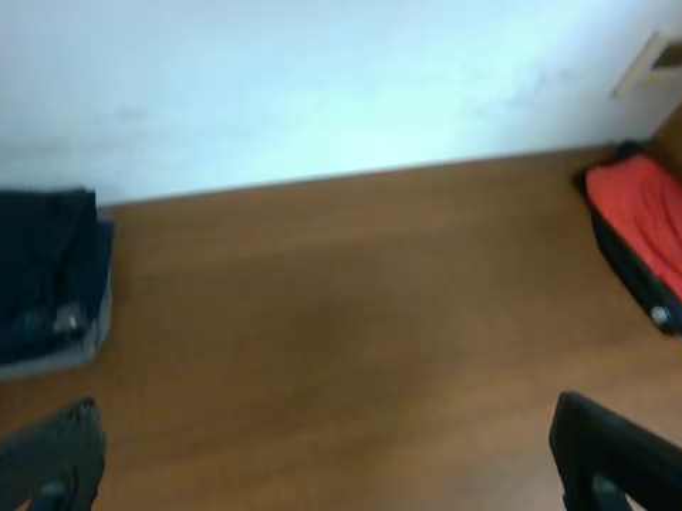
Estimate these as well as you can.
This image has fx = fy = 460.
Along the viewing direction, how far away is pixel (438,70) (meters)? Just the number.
0.73

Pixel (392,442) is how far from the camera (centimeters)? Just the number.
59

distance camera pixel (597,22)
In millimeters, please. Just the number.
742

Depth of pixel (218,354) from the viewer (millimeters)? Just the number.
623

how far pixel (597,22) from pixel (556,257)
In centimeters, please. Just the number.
39

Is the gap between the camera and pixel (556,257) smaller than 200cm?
Yes

